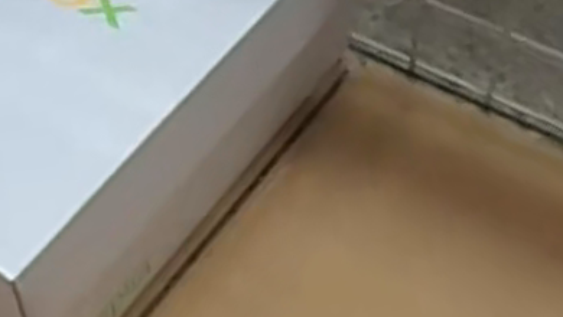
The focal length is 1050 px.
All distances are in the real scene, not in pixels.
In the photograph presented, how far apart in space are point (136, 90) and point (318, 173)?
151 mm

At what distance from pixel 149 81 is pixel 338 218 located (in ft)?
0.498

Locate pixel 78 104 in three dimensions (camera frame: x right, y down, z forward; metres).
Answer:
(-0.103, -0.028, 0.535)

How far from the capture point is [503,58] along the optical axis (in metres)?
0.747

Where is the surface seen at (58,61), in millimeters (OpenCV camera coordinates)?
(-119, -52, 561)

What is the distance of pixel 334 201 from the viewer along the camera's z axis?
63.0cm

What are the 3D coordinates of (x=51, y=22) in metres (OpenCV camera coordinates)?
(-0.127, -0.075, 0.579)

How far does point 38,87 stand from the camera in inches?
21.62

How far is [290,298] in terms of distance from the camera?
0.599 metres

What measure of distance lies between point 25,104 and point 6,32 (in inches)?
2.30

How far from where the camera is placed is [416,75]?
2.403 feet

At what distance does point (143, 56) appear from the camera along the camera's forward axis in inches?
21.80

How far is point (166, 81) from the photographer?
54.0 cm

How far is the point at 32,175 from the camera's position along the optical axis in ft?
1.649

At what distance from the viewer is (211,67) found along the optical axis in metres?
0.550
